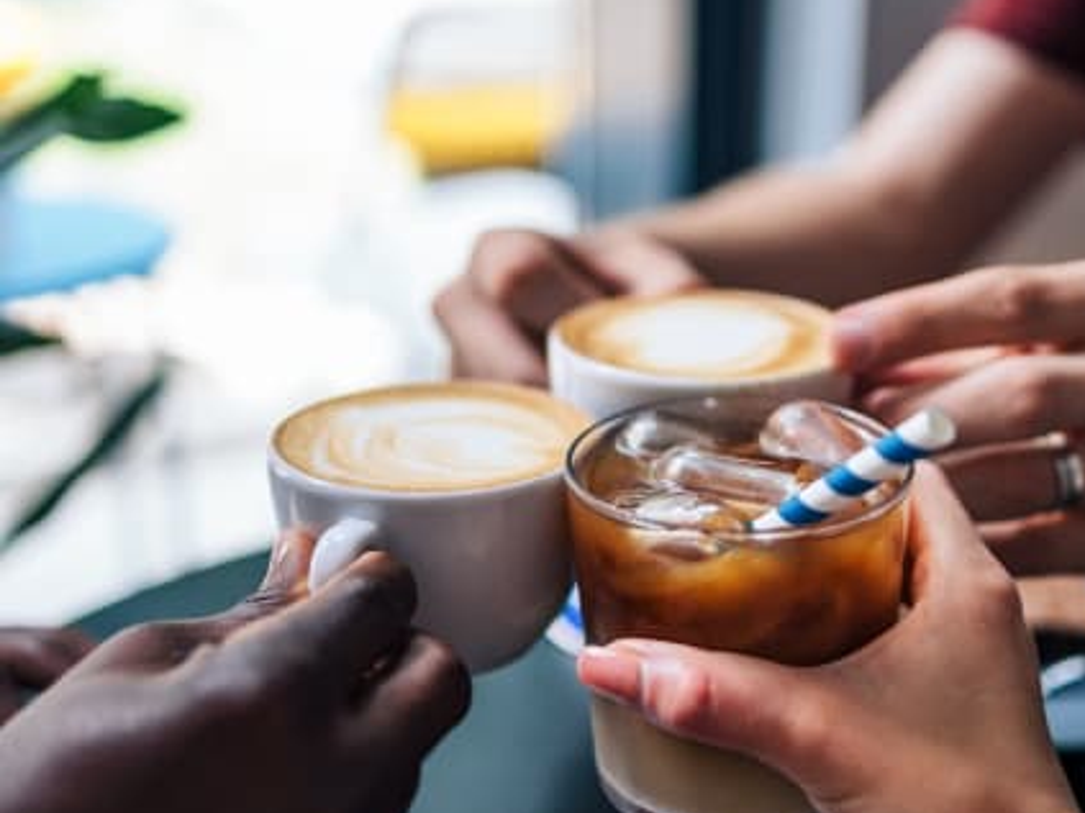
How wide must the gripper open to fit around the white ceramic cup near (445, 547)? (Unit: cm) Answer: 8.2 cm
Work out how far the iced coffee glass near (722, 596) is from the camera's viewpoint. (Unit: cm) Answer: 54.9 cm
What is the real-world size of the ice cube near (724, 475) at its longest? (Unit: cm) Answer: 3.7 cm
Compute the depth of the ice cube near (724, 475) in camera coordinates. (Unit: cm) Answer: 59.1 cm
